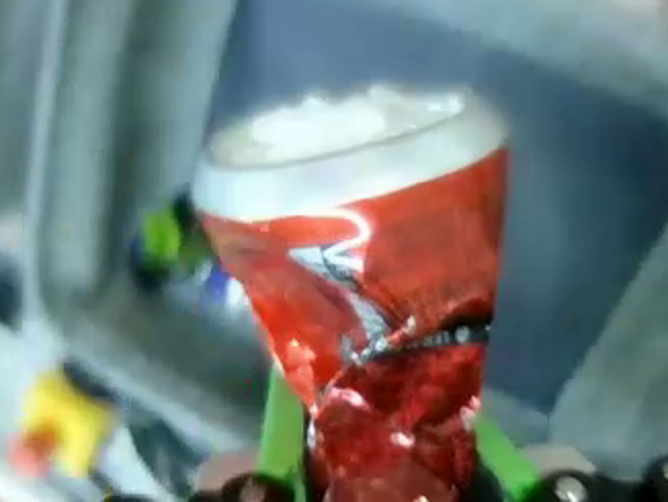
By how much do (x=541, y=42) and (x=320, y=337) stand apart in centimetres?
20.2

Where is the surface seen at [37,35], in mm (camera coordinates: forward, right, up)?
(308, -134, 95)

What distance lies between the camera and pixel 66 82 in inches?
10.99

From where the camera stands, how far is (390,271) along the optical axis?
115 millimetres

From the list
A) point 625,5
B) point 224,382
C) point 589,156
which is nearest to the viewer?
point 625,5

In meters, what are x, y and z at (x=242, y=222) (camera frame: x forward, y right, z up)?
(0.113, -0.014, 0.004)

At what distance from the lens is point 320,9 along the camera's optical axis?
1.010 ft

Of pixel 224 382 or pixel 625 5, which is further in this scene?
pixel 224 382

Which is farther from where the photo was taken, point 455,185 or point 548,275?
point 548,275

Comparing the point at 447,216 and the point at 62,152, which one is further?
the point at 62,152

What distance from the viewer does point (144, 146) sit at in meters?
0.349

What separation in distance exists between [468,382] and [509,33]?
196 mm

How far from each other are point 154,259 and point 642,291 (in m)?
0.210

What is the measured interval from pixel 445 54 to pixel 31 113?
0.635ft

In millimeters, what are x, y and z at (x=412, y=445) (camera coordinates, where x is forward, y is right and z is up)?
(128, 14, -34)

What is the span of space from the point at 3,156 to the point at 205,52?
0.356ft

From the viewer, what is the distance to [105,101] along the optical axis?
0.990 ft

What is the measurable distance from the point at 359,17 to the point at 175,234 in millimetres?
122

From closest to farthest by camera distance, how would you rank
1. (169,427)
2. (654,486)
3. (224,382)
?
(654,486) → (224,382) → (169,427)

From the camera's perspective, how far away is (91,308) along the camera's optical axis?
35.2 cm

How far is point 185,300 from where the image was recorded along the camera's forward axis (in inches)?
15.39

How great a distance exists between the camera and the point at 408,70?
305mm

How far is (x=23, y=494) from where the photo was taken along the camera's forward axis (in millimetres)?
703
